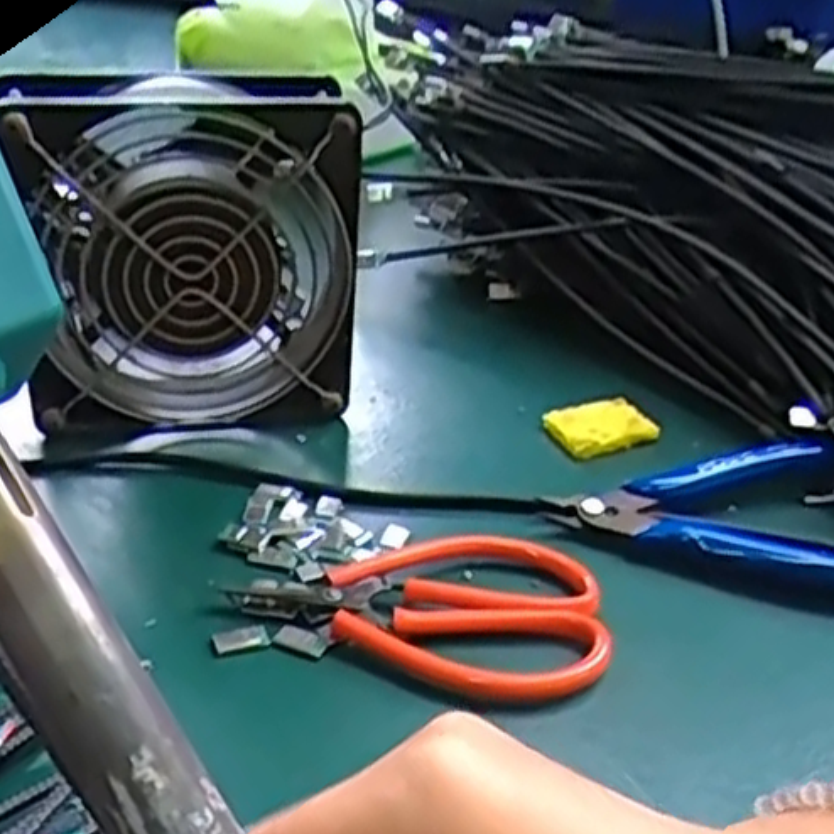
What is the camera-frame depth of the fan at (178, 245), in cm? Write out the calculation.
Opposite edges: (0, 135), (361, 135)
True size across the view ≈ 13.2 cm
Size in the image = 361 − 0 = 361 px
Focal length ≈ 1090 px
Distance = focal length × true size ÷ size in the image = 1090 × 13.2 ÷ 361 = 39.9 cm
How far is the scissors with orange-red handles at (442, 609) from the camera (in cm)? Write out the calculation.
Opposite edges: (226, 594), (600, 594)
True size across the view ≈ 11.5 cm
Size in the image = 600 − 226 = 374 px
Distance = focal length × true size ÷ size in the image = 1090 × 11.5 ÷ 374 = 33.5 cm
